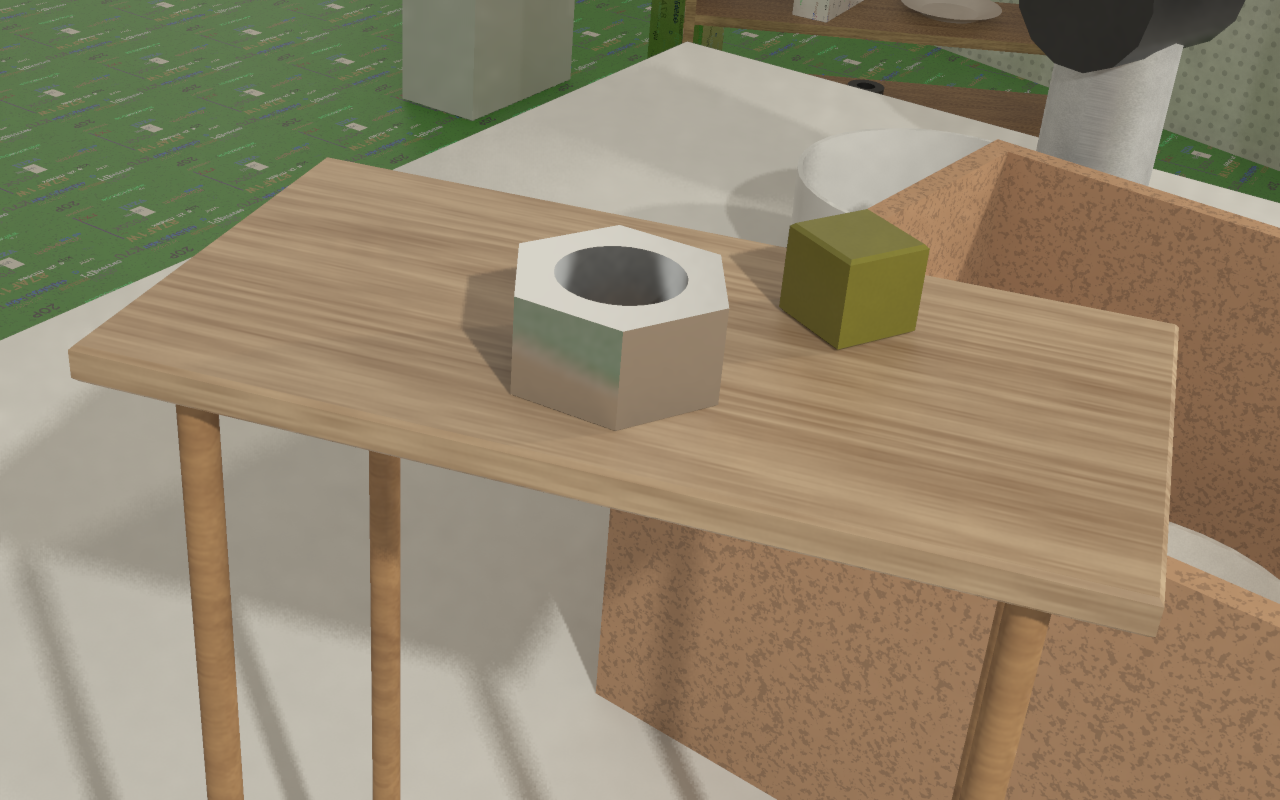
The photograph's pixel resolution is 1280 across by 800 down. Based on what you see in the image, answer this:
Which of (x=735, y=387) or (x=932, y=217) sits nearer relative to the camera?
(x=735, y=387)

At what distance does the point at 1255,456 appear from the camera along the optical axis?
0.78 meters

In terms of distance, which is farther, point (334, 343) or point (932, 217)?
point (932, 217)

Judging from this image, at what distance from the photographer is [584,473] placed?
282 millimetres

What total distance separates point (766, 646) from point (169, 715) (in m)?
0.24

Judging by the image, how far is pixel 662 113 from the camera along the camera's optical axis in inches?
50.88

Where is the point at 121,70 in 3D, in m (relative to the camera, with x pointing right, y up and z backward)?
(-1.131, 0.719, -3.559)

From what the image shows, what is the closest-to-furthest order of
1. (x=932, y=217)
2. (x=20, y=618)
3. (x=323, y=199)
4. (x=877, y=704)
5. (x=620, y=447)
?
(x=620, y=447) < (x=323, y=199) < (x=877, y=704) < (x=20, y=618) < (x=932, y=217)

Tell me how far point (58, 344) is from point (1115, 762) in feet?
2.05

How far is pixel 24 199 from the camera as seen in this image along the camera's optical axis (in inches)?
116.29

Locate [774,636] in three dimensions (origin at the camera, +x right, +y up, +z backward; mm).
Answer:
(50, -88, -610)

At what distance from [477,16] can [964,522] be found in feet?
10.47

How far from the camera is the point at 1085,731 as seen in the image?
0.54 meters

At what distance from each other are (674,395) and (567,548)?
0.49 meters

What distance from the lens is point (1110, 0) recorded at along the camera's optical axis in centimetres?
95.3

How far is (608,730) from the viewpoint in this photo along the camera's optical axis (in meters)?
0.67

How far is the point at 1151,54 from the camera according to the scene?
3.222 ft
